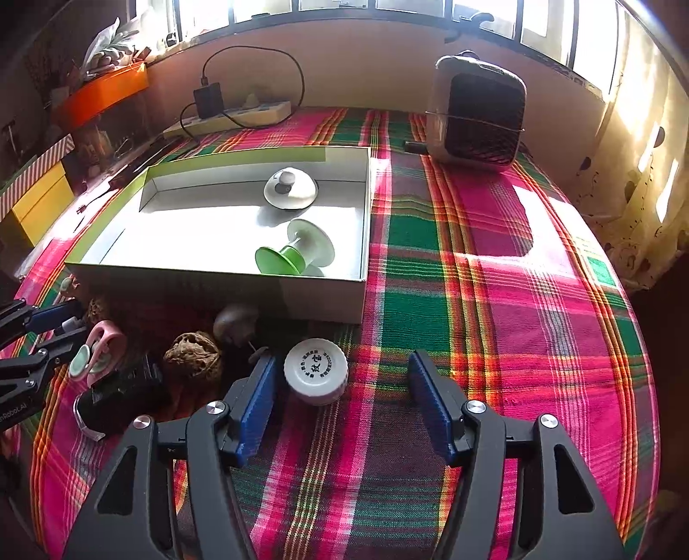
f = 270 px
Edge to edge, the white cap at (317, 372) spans 1.0 inches.
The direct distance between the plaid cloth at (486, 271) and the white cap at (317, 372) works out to 5.2 inches.
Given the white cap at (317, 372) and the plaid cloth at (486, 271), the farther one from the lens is the plaid cloth.
